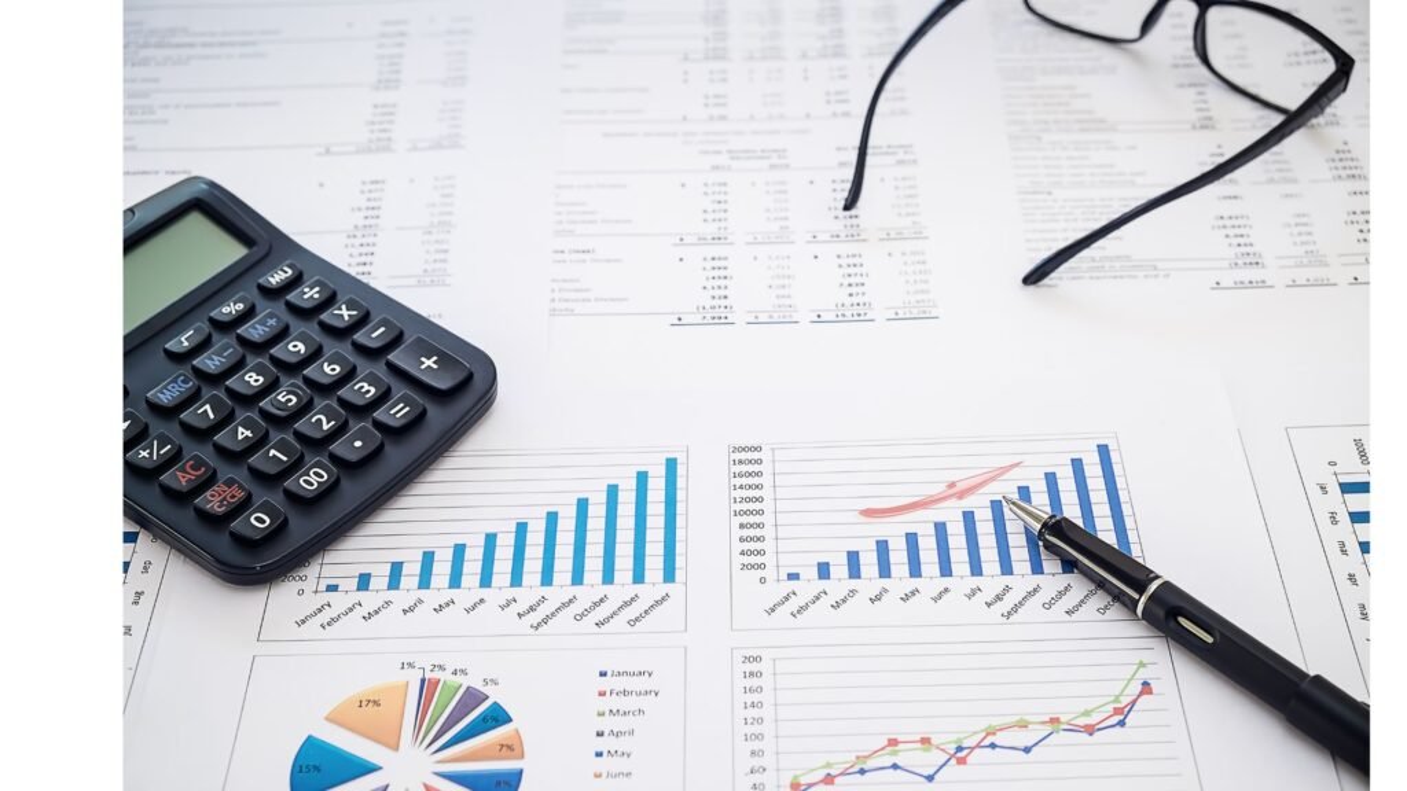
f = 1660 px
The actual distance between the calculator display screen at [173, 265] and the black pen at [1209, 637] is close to 11.8 in.
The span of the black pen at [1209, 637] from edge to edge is 0.4 in.
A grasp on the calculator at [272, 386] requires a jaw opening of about 4.1 in.
